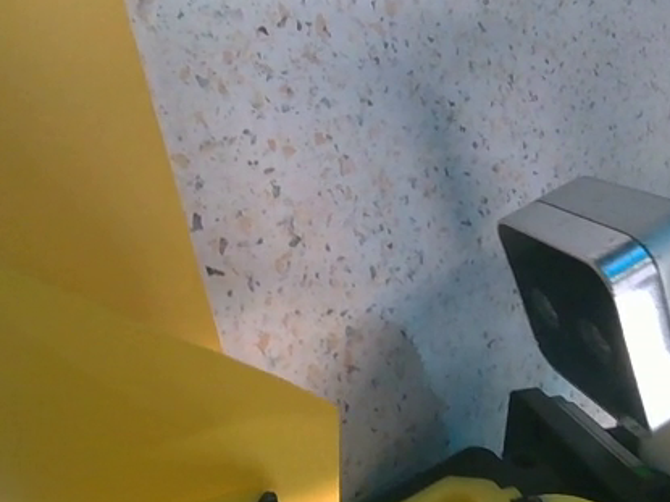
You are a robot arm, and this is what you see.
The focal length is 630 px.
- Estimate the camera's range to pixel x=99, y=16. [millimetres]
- About 105 mm.
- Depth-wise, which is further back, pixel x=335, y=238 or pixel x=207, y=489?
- Pixel x=335, y=238.
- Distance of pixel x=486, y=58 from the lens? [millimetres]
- About 184 mm.
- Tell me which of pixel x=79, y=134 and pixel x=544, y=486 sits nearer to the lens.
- Pixel x=79, y=134.
